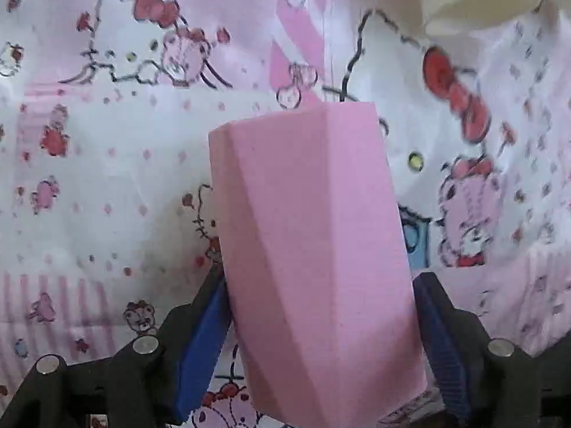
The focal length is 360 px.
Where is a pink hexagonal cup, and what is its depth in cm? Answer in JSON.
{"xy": [309, 223], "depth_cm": 8.9}
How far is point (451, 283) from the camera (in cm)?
18.7
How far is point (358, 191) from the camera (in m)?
0.09
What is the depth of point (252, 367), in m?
0.10
